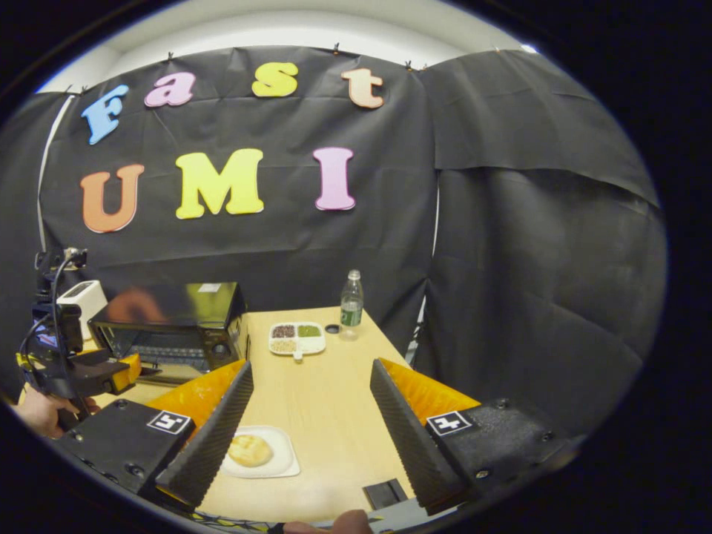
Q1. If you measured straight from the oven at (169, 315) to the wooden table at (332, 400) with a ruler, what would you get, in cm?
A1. 40.2

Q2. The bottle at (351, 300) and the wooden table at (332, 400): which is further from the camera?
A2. bottle

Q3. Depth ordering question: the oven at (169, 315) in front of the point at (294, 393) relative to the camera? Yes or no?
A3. yes

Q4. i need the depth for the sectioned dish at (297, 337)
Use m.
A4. 0.640

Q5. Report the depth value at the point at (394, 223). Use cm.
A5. 98.7

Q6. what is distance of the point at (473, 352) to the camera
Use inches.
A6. 31.1

